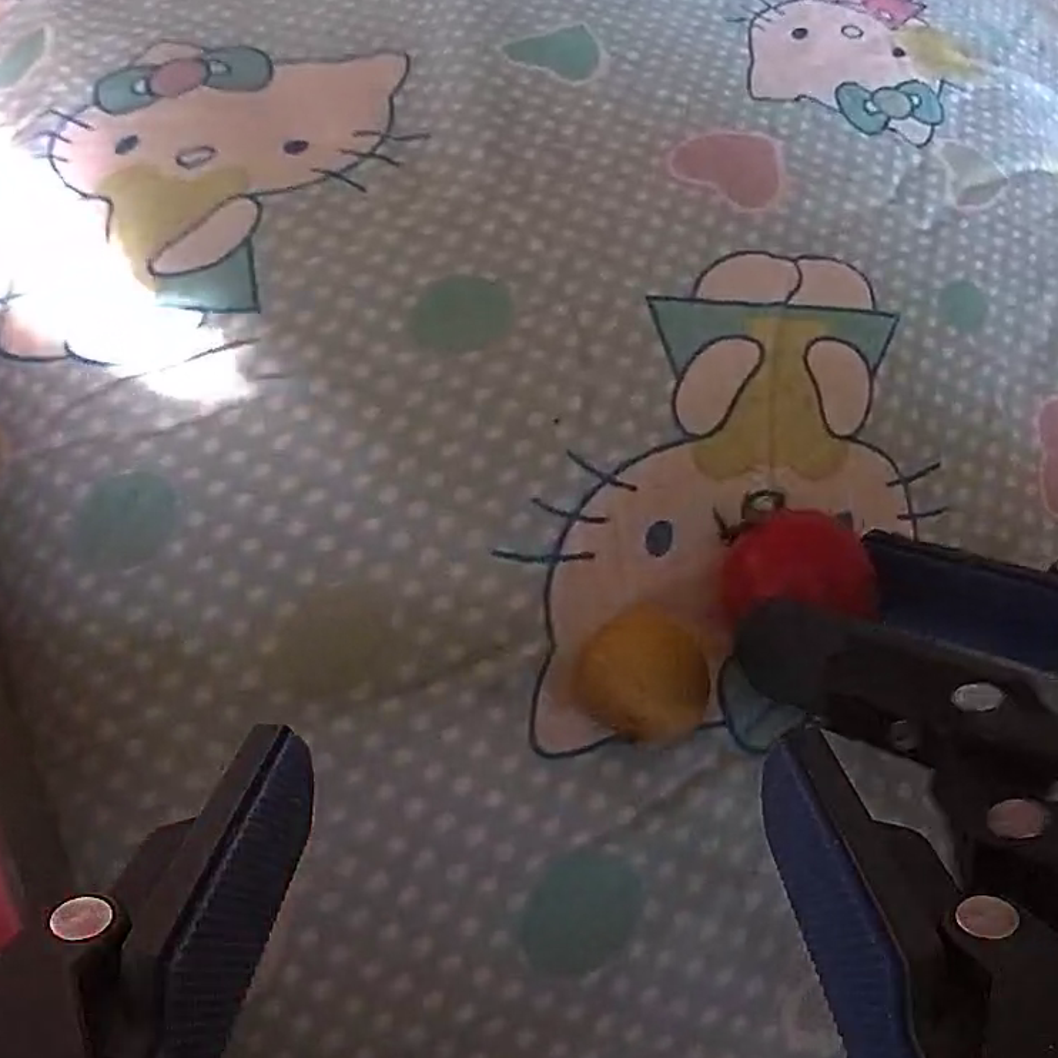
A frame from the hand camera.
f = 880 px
1. Can you tell me if the yellow fruit at pixel (639,673) is too wide for a gripper that opens to 50 mm?
Options: Yes | No
No
2. Please say which way the red tomato at pixel (790,566) must be moved horizontally for it to be centred in this photo.
Options: left | right
left
3. How should the red tomato at pixel (790,566) be displaced, using the camera's left/right, up/down and forward/back directions, so that it sits where the yellow fruit at pixel (639,673) is?
Options: 29 mm to the right / 18 mm down / 8 mm back | 29 mm to the left / 18 mm down / 8 mm back
29 mm to the left / 18 mm down / 8 mm back
